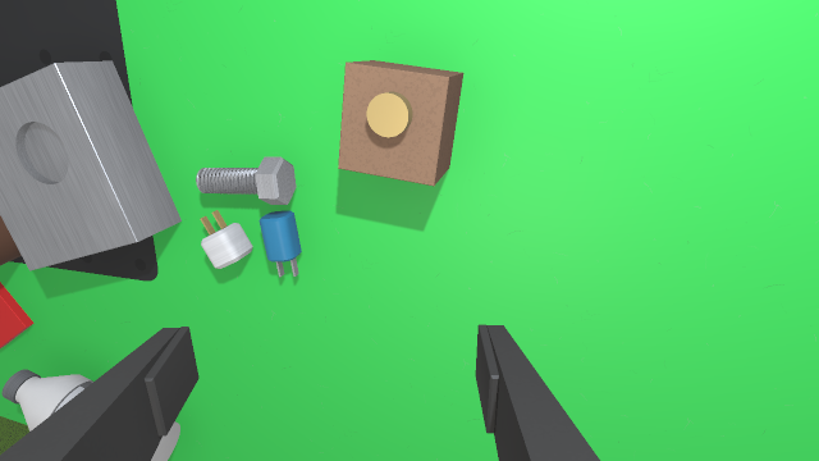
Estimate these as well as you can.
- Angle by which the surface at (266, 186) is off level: 1°
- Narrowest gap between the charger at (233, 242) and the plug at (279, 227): 0.8 in
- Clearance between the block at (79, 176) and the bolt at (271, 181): 1.8 in
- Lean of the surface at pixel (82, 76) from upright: 0°
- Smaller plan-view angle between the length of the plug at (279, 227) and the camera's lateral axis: 83°
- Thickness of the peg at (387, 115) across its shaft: 1.0 in
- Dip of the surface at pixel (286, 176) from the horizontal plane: 90°
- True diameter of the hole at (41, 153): 1.8 in
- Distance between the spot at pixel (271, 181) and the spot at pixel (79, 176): 5.7 in
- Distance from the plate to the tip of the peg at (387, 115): 0.4 in
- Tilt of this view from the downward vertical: 24°
